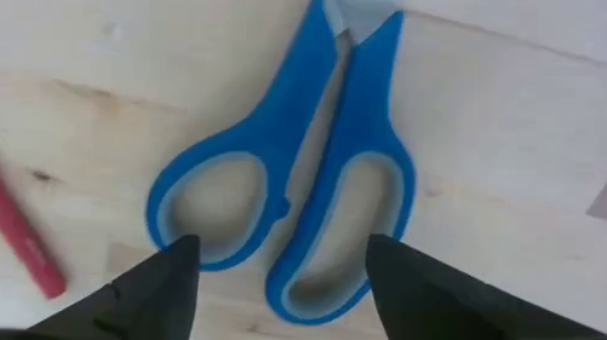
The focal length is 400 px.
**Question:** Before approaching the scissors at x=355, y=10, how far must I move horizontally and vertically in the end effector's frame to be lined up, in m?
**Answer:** Right by 0.019 m, then up by 0.062 m.

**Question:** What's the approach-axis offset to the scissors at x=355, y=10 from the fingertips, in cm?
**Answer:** 2.2 cm.

